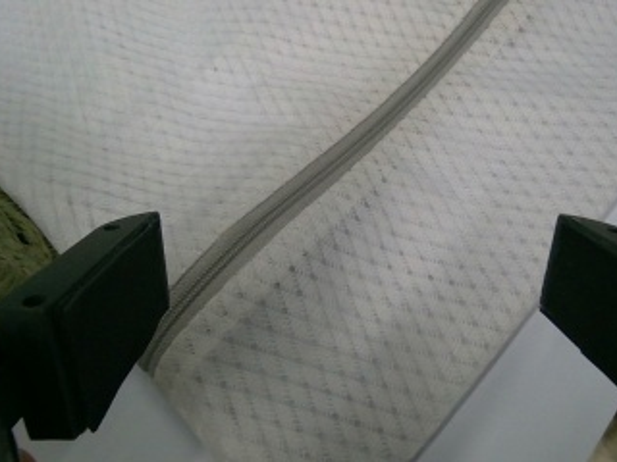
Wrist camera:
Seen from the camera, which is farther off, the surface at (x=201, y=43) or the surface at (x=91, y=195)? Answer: The surface at (x=201, y=43).
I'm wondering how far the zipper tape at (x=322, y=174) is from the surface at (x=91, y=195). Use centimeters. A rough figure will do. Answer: 9 cm.
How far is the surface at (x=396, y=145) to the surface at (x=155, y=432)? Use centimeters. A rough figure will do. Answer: 13 cm.
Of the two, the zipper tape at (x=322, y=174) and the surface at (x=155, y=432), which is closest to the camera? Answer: The surface at (x=155, y=432).
